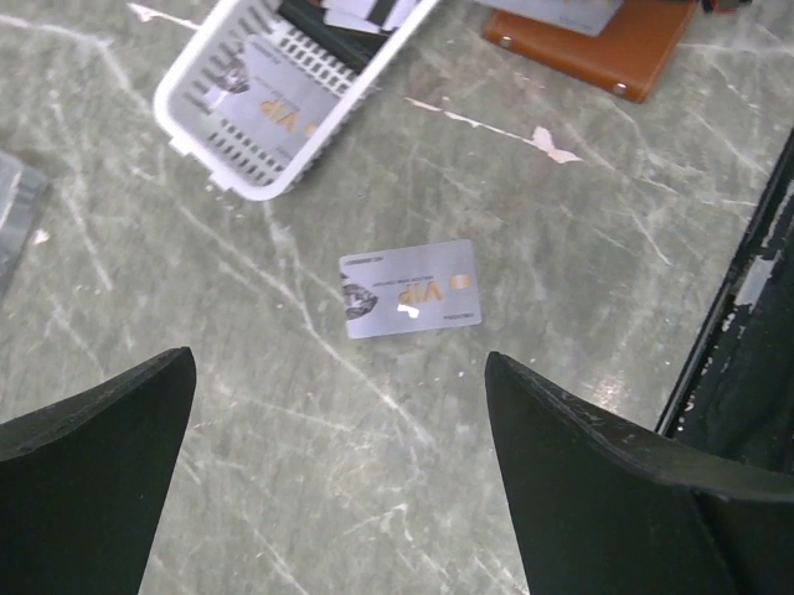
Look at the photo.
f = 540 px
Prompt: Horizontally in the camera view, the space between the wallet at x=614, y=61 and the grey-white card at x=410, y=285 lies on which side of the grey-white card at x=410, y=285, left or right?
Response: right

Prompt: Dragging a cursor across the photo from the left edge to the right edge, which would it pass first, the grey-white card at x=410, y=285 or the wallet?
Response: the grey-white card

